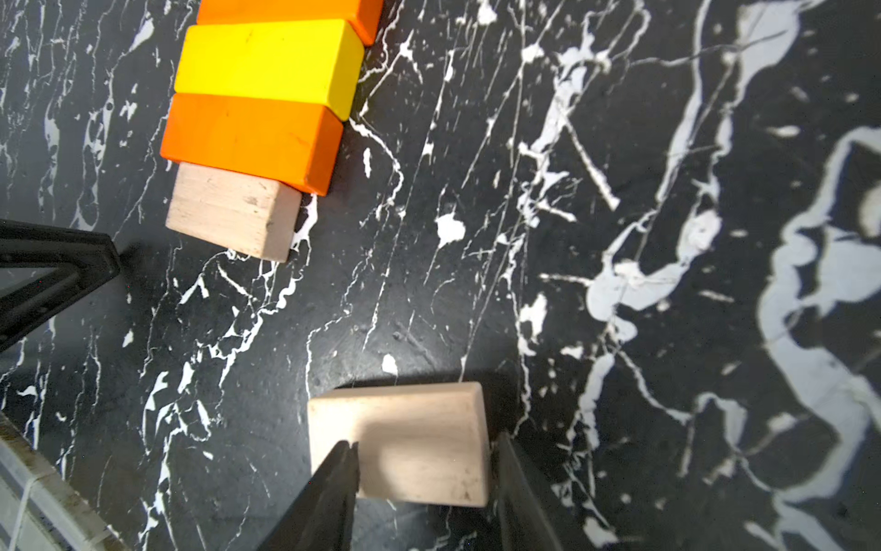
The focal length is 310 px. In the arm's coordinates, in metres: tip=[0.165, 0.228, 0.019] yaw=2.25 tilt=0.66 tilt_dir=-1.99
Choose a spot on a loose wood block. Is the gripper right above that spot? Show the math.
Loose wood block: pixel (409, 425)
Going straight down, the gripper lands at: (429, 455)
Gap right in the picture ≈ -0.005 m
Gap up in the picture ≈ 0.010 m
Picture right, in the arm's axes = (cos(yaw), sin(yaw)) = (cos(2.25), sin(2.25)) = (-0.628, 0.778)
Picture up, in the arm's axes = (-sin(yaw), cos(yaw)) = (-0.778, -0.628)
Move = gap right × picture right + gap up × picture up = -0.005 × (-0.628, 0.778) + 0.010 × (-0.778, -0.628) = (-0.005, -0.010) m
Target = tip + move = (0.165, 0.228) + (-0.005, -0.010) = (0.160, 0.218) m
Distance to move = √((-0.005)² + (-0.010)²) = 0.011 m
Lined up (within 0.02 m)? 0.011 < 0.02, so yes
